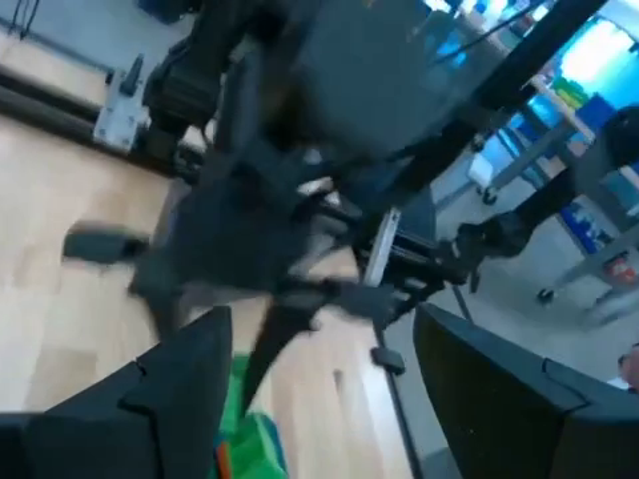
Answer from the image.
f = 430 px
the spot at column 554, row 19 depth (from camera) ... 53.0 cm
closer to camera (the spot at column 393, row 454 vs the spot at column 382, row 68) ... the spot at column 382, row 68
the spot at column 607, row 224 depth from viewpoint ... 331.3 cm
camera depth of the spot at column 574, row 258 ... 358.4 cm
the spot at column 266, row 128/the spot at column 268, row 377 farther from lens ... the spot at column 268, row 377
